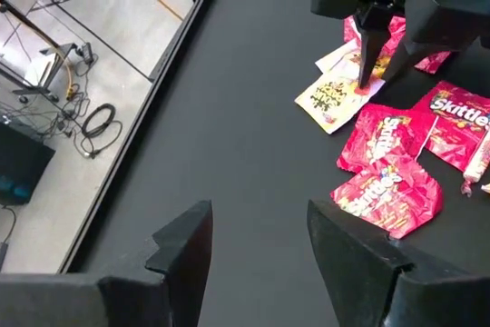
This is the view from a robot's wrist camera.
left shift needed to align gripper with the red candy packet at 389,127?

No

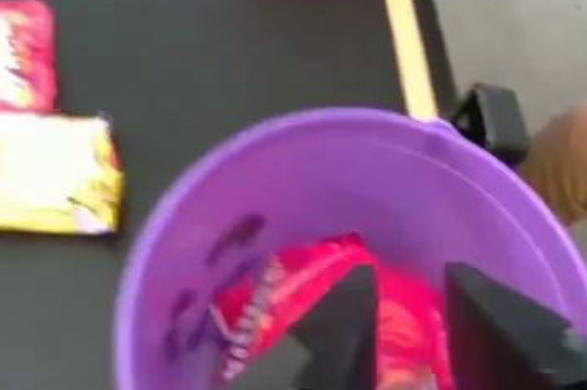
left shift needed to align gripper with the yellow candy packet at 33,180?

Yes

